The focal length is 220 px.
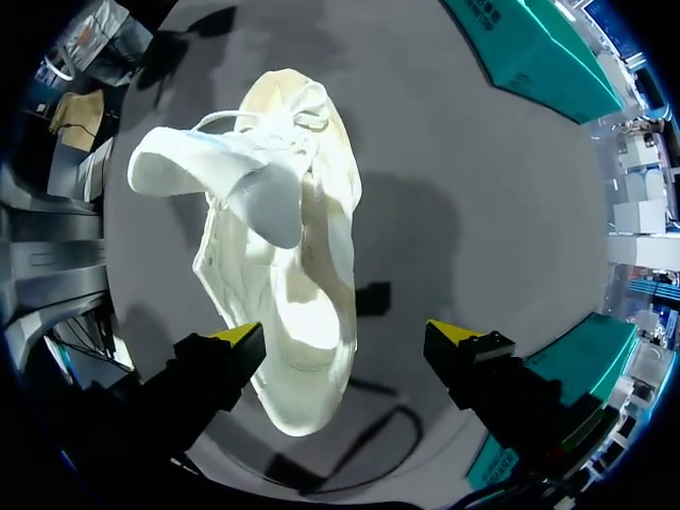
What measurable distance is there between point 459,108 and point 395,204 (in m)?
0.154

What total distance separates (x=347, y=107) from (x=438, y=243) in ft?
0.563

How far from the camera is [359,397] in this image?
221mm

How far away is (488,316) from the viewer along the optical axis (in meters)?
0.221

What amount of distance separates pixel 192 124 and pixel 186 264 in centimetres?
17.1

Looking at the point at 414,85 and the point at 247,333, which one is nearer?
the point at 247,333

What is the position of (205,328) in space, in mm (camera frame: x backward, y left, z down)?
(-213, 162, 98)

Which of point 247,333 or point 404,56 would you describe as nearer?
point 247,333

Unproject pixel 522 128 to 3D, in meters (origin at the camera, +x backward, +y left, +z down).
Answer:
(-0.214, -0.254, -0.167)

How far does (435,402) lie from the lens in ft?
0.734

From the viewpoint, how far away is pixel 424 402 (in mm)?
223

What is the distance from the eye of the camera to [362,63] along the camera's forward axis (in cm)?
20.6

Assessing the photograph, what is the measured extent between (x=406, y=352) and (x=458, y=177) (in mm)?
198

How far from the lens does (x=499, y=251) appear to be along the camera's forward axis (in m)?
0.219

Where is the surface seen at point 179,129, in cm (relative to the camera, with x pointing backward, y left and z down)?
(-20.2, 21.3, -14.8)

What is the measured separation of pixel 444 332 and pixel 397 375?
17.2cm

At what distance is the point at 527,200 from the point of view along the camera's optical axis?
21.8 centimetres

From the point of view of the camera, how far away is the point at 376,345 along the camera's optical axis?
0.219 metres

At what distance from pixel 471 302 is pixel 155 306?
1.284 feet

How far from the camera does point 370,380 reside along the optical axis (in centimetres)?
22.0

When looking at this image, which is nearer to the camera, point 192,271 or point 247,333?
point 247,333
